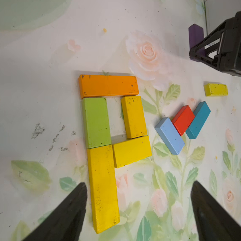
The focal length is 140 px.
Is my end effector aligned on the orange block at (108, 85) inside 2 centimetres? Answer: no
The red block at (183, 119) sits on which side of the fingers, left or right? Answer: right
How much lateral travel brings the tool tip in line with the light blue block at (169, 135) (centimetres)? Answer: 5 centimetres right
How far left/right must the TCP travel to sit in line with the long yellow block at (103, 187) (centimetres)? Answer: 5 centimetres left
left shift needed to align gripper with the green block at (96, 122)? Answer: yes
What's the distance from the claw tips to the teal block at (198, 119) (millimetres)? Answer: 240 millimetres
